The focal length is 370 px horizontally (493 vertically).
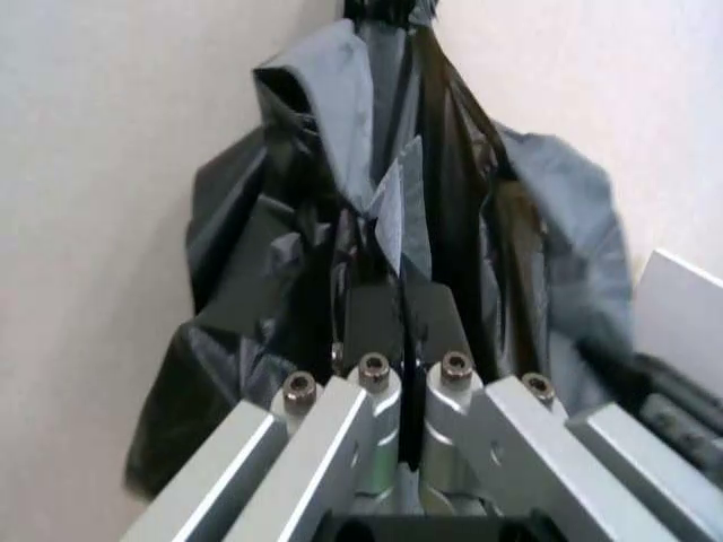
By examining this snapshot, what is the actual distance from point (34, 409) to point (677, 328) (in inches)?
33.72

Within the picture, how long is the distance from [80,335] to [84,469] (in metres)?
0.105

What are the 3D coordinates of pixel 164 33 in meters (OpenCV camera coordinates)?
(-0.125, -0.113, 0.229)

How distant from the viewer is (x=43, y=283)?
0.818ft

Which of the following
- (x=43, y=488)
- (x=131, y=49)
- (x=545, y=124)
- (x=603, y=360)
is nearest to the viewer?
(x=603, y=360)

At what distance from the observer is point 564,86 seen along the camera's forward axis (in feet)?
1.333

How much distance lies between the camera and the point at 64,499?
31.5 centimetres

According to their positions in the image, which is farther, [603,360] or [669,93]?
[669,93]

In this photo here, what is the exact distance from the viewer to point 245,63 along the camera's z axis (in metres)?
0.257

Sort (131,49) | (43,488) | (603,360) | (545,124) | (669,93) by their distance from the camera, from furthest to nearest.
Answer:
(669,93)
(545,124)
(43,488)
(131,49)
(603,360)

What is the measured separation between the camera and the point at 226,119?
265mm

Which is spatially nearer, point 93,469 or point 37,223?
point 37,223

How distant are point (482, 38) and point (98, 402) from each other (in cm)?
41.1

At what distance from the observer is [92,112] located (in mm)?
228

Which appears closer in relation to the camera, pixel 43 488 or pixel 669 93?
pixel 43 488

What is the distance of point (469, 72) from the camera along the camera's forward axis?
345 millimetres

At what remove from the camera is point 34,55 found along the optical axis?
0.677 feet

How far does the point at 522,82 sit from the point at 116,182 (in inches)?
14.66

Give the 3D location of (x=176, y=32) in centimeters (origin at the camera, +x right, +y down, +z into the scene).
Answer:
(-11.8, -11.5, 23.2)

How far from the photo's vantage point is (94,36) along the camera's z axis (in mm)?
215

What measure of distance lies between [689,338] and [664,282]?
0.248 ft

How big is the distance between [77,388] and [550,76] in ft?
1.631

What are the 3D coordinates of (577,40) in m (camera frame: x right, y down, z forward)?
(0.232, -0.187, 0.390)
